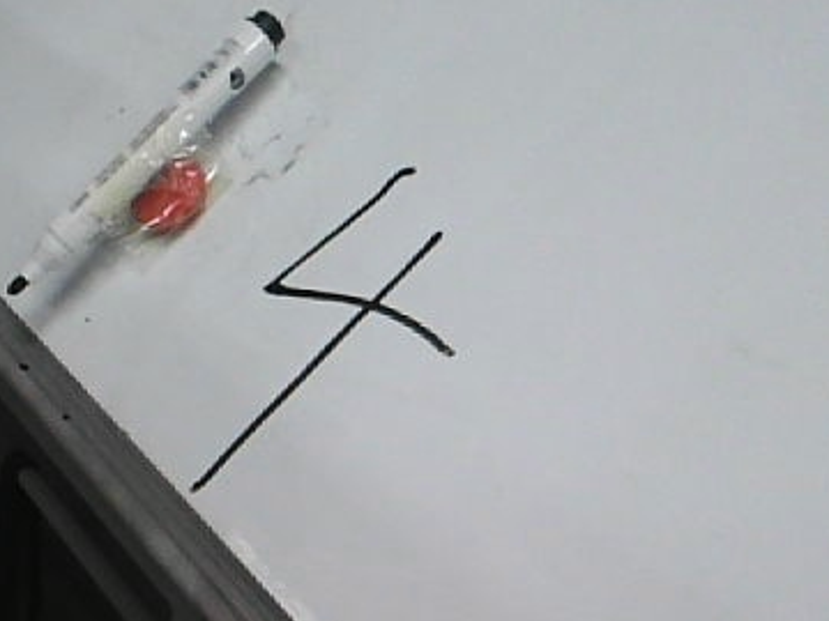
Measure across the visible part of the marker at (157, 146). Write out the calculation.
Physical size ~ 13.1 cm
Opposite edges: (26, 286), (277, 20)
Apparent size = sqrt((277 - 26)**2 + (286 - 20)**2) = 366 px
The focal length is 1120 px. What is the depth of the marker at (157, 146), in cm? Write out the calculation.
Distance from the camera = focal length * physical size / apparent size = 1120 * 13.1 / 366 = 40.1 cm
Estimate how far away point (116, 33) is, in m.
0.45
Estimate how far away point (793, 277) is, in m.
0.28
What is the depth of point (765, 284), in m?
0.28
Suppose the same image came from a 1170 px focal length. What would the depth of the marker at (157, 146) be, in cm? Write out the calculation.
Distance from the camera = focal length * physical size / apparent size = 1170 * 13.1 / 366 = 41.9 cm
